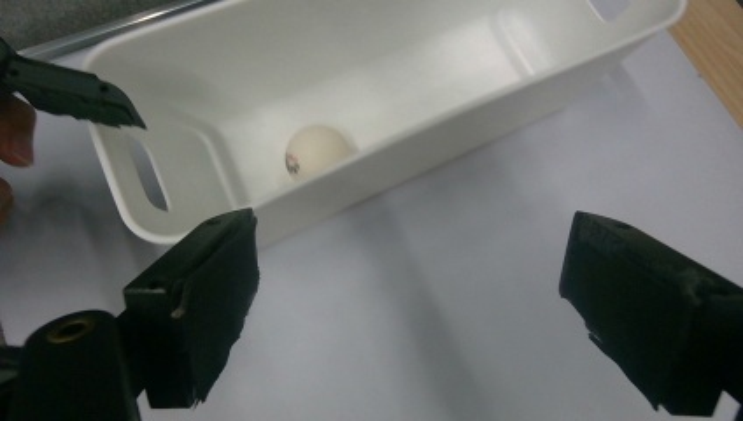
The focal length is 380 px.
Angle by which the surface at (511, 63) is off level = 2 deg
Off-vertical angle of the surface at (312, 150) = 83 deg
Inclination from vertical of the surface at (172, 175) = 11 deg
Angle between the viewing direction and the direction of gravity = 14 deg
